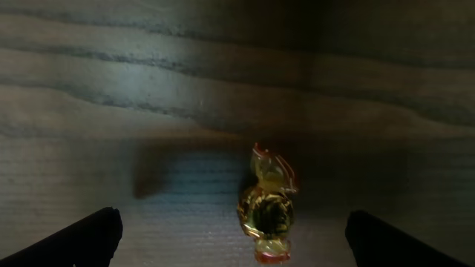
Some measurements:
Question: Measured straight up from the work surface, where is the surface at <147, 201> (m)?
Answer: 0.000

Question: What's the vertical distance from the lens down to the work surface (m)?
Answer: 0.094

